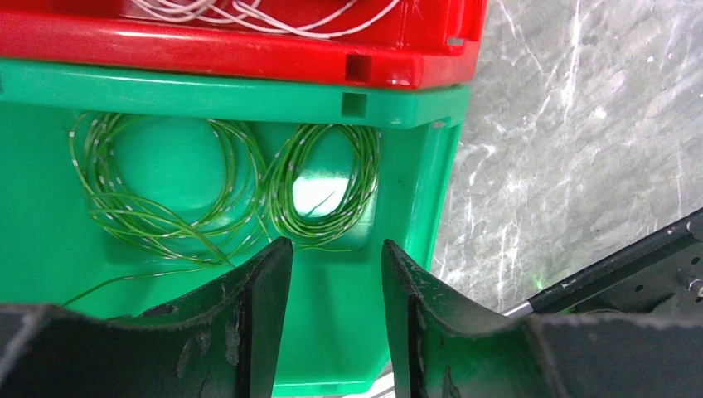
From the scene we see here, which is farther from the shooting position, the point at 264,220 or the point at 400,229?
the point at 264,220

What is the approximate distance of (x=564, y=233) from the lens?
229 millimetres

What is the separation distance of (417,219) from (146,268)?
144 millimetres

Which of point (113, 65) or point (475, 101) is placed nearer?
point (113, 65)

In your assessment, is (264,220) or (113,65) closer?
(113,65)

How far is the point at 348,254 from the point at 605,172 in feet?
0.531

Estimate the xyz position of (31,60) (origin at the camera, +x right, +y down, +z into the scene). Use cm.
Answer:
(-7.6, -3.3, 8.4)

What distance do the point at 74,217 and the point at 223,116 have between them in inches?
4.54

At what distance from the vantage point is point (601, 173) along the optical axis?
0.214m

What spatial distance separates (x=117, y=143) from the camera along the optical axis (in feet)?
0.546

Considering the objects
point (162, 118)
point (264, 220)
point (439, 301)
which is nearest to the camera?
point (439, 301)

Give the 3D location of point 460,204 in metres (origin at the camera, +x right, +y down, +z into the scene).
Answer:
(0.064, 0.002, 0.209)

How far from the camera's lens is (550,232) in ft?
0.745

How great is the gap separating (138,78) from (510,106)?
0.171 metres

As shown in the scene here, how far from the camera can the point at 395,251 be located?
12.3 centimetres

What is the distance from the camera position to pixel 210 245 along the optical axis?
19.0 cm

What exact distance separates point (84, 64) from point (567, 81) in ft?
0.680

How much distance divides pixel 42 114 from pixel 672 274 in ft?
1.215

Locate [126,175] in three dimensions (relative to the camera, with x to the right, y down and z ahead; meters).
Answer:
(-0.109, -0.013, 0.173)

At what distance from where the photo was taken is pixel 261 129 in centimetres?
17.1

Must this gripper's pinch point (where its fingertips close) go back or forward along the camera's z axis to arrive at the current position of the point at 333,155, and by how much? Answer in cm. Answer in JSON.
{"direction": "forward", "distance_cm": 3.4}

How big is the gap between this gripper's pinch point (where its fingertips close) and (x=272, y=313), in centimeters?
4.3

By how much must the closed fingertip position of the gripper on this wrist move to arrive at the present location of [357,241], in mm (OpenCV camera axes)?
(10, 6, 58)

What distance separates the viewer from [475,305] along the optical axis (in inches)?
3.18

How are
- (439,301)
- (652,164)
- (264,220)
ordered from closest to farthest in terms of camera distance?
(439,301) < (264,220) < (652,164)

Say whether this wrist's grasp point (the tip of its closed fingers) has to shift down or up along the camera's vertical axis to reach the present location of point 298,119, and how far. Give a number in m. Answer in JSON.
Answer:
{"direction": "up", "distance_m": 0.040}

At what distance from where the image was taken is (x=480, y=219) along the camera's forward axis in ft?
0.707
